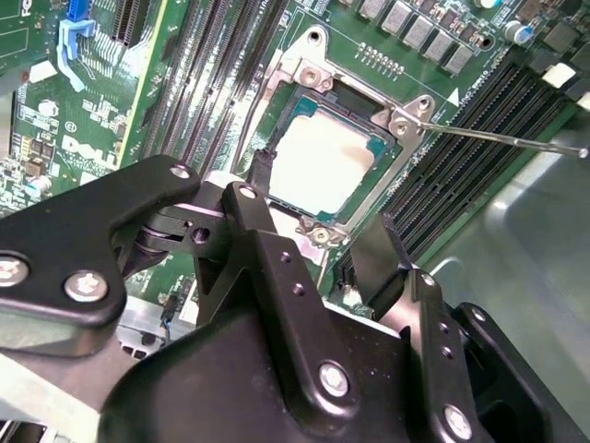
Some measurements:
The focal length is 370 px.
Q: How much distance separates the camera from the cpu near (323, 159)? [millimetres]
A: 169
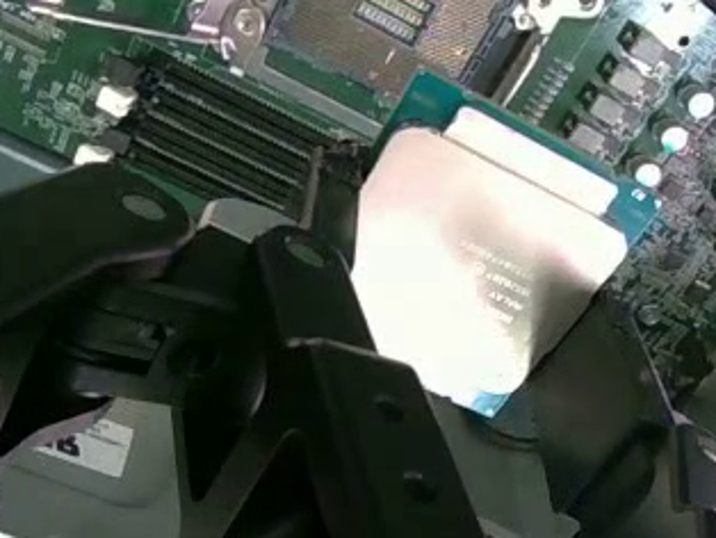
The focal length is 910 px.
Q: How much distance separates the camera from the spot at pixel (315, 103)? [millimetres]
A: 274
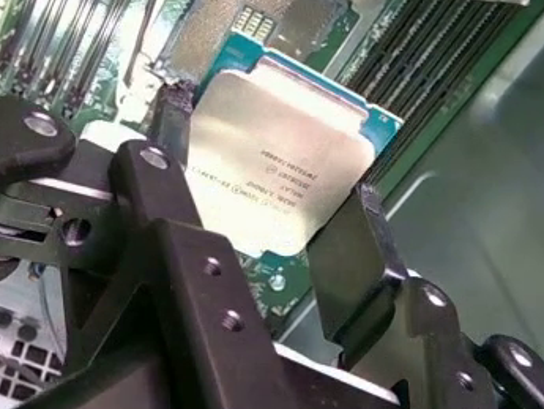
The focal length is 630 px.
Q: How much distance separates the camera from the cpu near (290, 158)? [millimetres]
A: 148
